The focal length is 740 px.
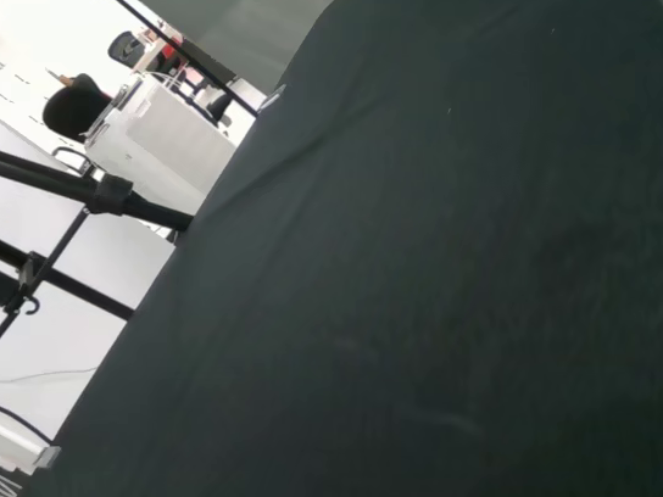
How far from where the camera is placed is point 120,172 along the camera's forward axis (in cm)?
269.7

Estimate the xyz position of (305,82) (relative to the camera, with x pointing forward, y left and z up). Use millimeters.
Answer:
(723, 25, 161)

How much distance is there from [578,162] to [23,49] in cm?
785.9

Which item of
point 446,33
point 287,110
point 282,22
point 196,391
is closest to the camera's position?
point 196,391

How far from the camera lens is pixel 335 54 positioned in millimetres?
695

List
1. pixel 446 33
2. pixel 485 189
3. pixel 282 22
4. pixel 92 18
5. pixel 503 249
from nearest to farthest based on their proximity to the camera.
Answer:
pixel 503 249, pixel 485 189, pixel 446 33, pixel 282 22, pixel 92 18

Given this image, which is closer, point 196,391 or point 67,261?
point 196,391

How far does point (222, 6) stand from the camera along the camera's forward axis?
222.2 cm

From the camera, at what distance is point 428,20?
535 millimetres

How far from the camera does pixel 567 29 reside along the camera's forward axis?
0.350 meters

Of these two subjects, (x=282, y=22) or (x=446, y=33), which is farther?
(x=282, y=22)

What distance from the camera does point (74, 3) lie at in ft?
22.730

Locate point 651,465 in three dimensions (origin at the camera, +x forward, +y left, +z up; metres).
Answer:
(0.174, -0.074, -0.050)

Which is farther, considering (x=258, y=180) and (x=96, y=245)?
(x=96, y=245)

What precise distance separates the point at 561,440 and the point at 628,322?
0.038 m

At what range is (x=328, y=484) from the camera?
0.882 feet

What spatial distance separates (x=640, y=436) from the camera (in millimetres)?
181

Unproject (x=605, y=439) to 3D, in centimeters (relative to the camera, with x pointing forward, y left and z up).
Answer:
(18.8, -6.9, -4.8)

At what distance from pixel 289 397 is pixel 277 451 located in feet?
0.094

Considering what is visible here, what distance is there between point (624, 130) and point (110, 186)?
1.914ft

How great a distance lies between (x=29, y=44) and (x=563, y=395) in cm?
788.2

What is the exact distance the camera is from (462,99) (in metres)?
0.395

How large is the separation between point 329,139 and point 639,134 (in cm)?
30.4
